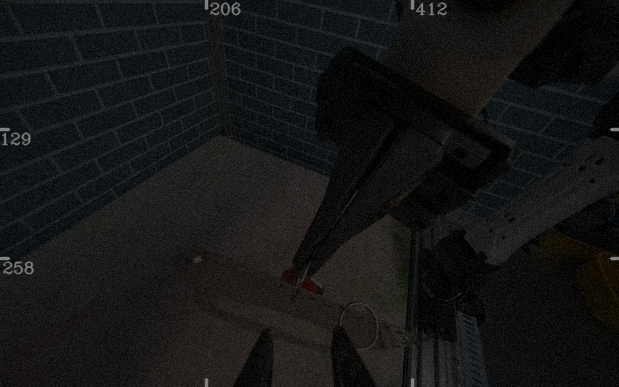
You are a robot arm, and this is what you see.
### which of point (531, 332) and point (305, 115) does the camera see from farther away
Point (305, 115).

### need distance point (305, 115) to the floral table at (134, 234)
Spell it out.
Fifty-five centimetres.

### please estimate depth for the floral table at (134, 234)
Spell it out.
Forty-eight centimetres.

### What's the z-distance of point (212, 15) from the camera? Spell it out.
Sixty-one centimetres.

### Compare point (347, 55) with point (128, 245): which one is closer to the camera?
Point (347, 55).

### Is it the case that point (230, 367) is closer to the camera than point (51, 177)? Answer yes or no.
Yes.

